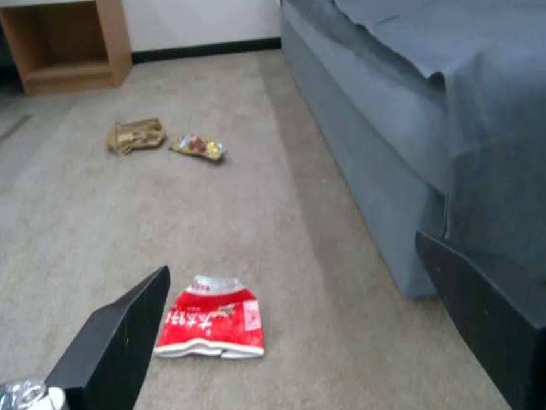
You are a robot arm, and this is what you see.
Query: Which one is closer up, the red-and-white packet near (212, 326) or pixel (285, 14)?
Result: The red-and-white packet near (212, 326).
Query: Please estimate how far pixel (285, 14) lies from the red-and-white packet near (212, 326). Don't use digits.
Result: One hundred four centimetres.
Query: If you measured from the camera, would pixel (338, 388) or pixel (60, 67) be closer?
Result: Pixel (338, 388).
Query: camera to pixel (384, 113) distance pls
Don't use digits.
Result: Forty-eight centimetres.
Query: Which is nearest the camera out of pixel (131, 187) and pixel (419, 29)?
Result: Pixel (419, 29).
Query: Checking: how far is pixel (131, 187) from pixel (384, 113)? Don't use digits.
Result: Sixty-four centimetres.
